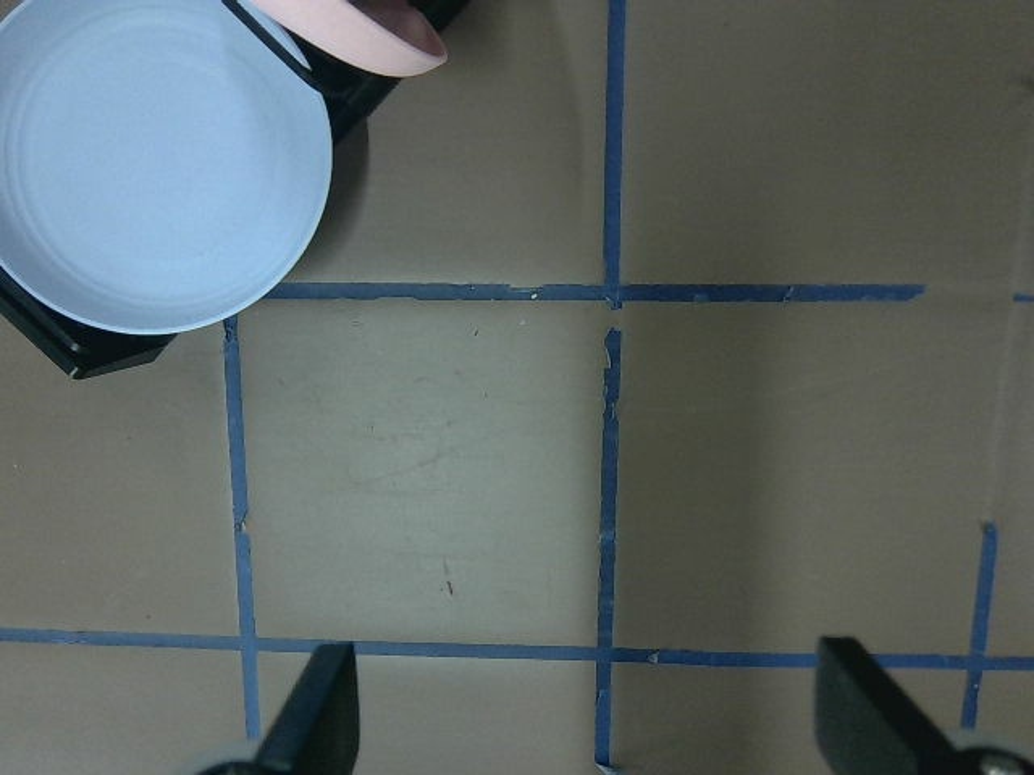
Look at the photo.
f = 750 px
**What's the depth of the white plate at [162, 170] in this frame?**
44.4 cm.

